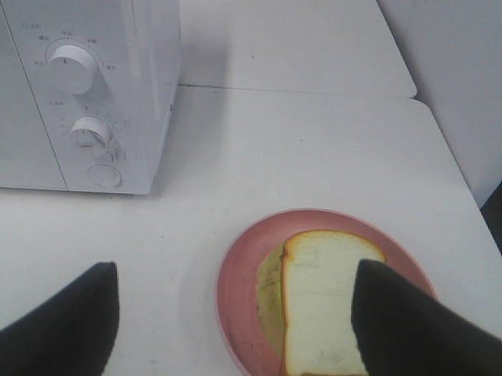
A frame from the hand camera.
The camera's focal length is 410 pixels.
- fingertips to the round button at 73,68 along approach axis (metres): 0.25
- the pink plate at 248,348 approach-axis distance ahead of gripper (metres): 0.20
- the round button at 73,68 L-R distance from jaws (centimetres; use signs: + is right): -13
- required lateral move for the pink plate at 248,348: right
